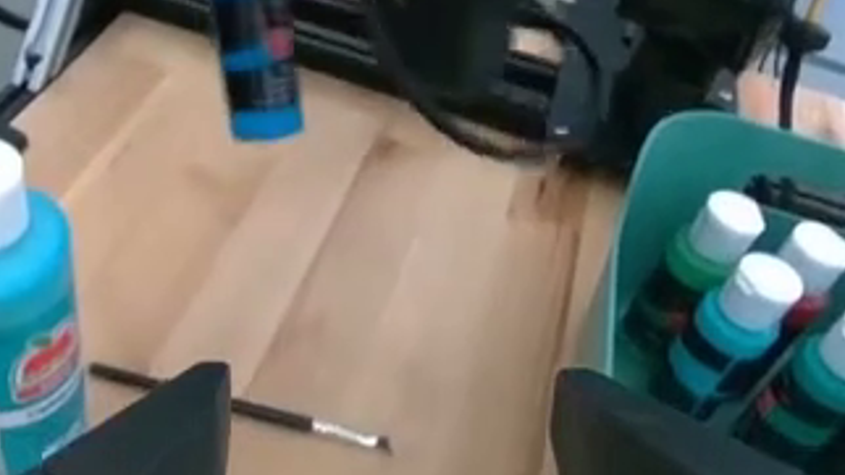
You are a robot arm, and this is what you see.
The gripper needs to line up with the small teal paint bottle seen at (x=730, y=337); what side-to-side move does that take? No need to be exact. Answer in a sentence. In the left-right direction, the small teal paint bottle seen at (x=730, y=337) is displaced from the claw by 16 centimeters right.
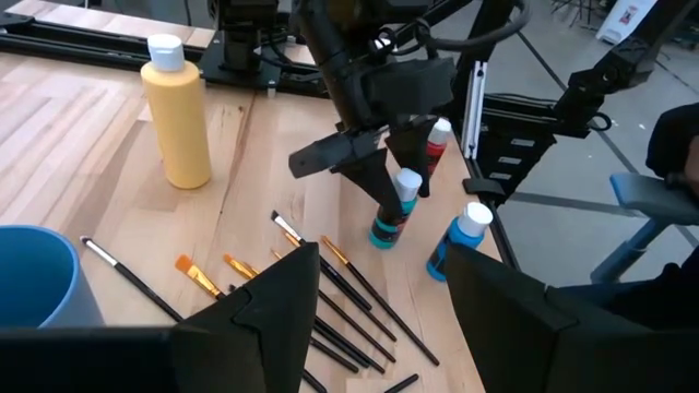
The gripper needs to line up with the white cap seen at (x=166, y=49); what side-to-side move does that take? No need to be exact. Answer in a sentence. In the left-right direction, the white cap seen at (x=166, y=49) is displaced from the claw by 17 centimeters left.
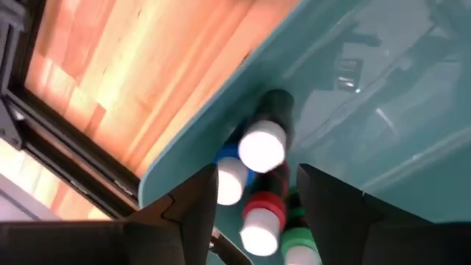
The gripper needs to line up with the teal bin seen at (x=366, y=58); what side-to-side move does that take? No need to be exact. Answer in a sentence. In the left-right direction, the teal bin seen at (x=366, y=58) is displaced from the claw by 9 centimeters right.
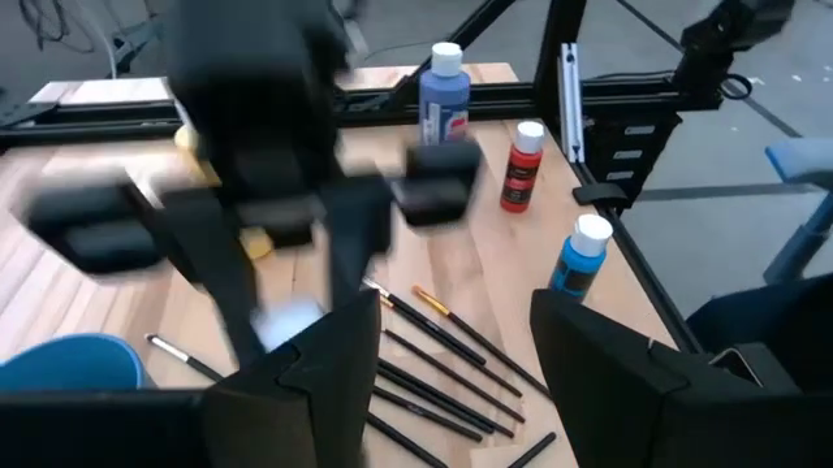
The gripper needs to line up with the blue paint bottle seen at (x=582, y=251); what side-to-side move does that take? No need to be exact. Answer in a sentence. In the left-right direction, the blue paint bottle seen at (x=582, y=251) is displaced from the claw by 11 centimeters right.
